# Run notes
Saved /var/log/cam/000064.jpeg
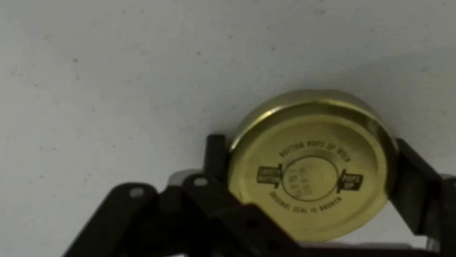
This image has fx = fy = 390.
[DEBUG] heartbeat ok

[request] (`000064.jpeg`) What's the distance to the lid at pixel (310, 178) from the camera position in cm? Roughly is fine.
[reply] Approximately 15 centimeters.
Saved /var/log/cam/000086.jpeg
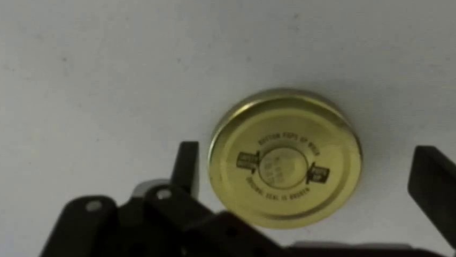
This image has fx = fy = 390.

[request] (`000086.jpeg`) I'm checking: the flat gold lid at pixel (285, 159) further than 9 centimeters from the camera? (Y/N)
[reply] Y.
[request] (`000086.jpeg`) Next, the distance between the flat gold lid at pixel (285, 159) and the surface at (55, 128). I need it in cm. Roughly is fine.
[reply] approx 10 centimeters
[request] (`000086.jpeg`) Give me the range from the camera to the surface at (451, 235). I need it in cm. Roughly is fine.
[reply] It's about 13 centimeters away.
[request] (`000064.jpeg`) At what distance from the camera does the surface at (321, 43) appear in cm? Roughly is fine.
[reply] Approximately 15 centimeters.
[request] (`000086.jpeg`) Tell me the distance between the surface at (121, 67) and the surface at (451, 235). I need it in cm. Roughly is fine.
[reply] Looks like 14 centimeters.
